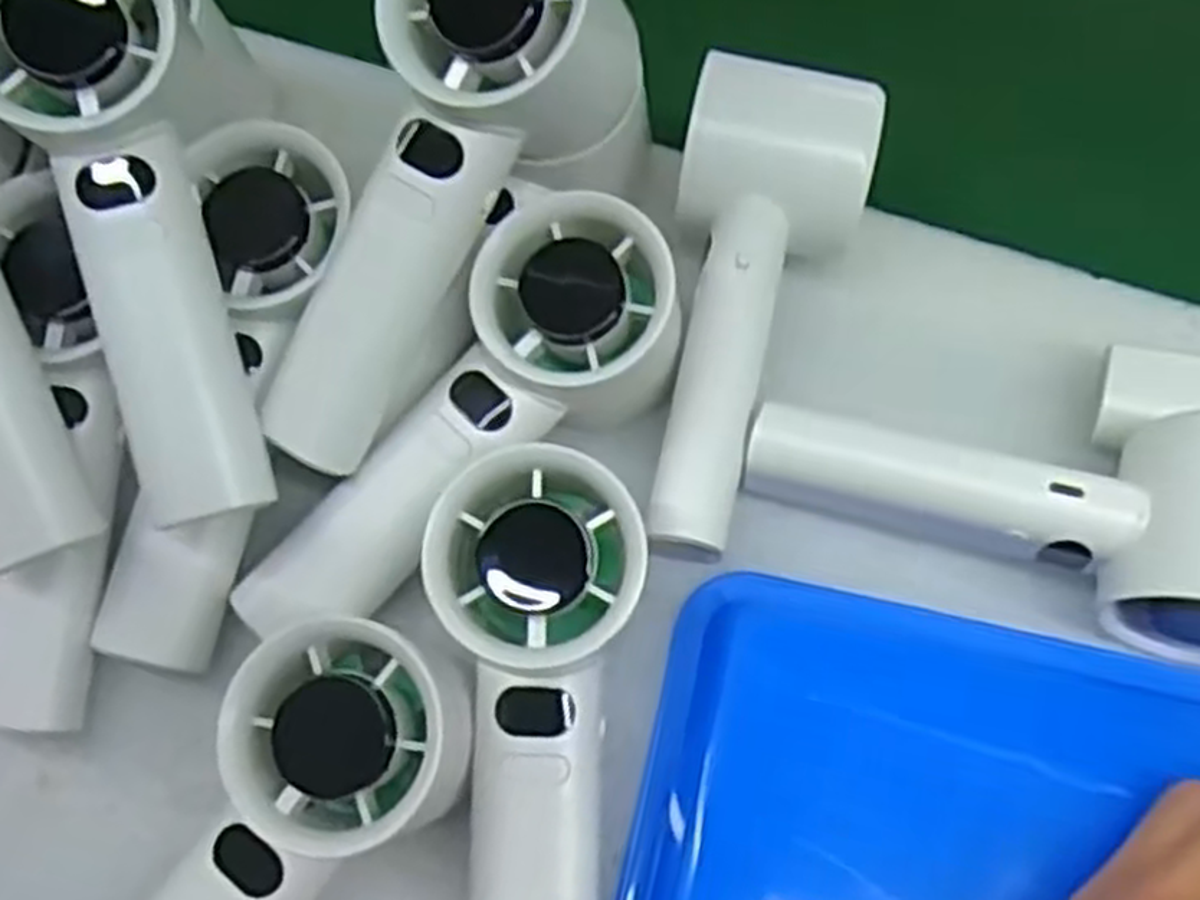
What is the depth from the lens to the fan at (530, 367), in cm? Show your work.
Edges: (585, 191), (264, 637)
True size across the line of sight ≈ 16.5 cm
Size in pixels = sqrt((585 - 264)^2 + (637 - 191)^2) = 550 px
Focal length ≈ 1130 px
Depth = focal length * true size / size in pixels = 1130 * 16.5 / 550 = 33.9 cm
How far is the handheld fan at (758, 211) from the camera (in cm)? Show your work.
Edges: (796, 66), (700, 549)
True size across the line of sight ≈ 14.8 cm
Size in pixels = sqrt((796 - 700)^2 + (549 - 66)^2) = 492 px
Depth = focal length * true size / size in pixels = 1130 * 14.8 / 492 = 34.0 cm
